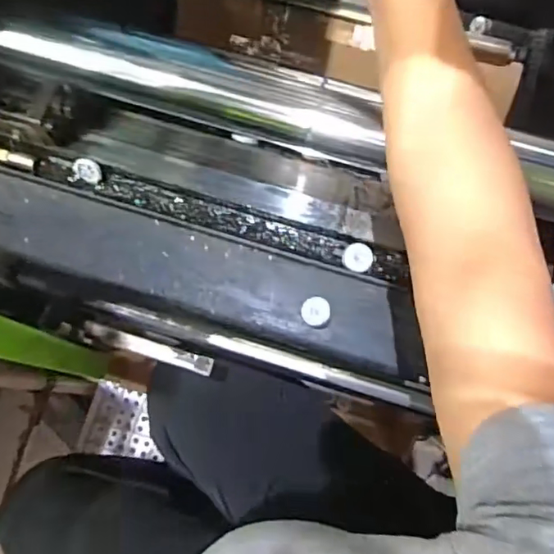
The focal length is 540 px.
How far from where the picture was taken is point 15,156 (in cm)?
58.6

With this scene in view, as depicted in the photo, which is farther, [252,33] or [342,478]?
[252,33]

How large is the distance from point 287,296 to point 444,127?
0.26 metres

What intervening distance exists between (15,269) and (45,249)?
95 millimetres

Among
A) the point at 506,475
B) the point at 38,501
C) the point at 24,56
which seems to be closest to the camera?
the point at 506,475

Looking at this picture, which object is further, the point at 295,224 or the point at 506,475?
the point at 295,224

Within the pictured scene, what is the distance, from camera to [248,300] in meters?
0.56

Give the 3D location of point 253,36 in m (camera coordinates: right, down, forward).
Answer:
(-0.037, -0.380, 0.846)

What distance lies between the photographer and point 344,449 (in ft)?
1.77

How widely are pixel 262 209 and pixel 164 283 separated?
13.0cm

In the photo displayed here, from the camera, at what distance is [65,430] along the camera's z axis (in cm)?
114.5

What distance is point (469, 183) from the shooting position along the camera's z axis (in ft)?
1.10

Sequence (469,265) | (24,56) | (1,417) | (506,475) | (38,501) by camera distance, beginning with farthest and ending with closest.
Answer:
(1,417), (38,501), (24,56), (469,265), (506,475)

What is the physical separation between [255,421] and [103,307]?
20.0 cm

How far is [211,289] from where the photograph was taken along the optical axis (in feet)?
1.84

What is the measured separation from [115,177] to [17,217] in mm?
115

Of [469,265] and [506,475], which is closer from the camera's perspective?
[506,475]

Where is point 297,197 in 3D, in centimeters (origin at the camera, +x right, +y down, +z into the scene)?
(2.1, -8.4, 56.6)

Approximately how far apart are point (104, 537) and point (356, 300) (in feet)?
1.16

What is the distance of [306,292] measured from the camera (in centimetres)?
55.2

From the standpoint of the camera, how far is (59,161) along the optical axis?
0.59m

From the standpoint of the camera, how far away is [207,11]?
830mm

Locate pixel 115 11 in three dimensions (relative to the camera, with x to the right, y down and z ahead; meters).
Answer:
(-0.211, -0.347, 0.699)
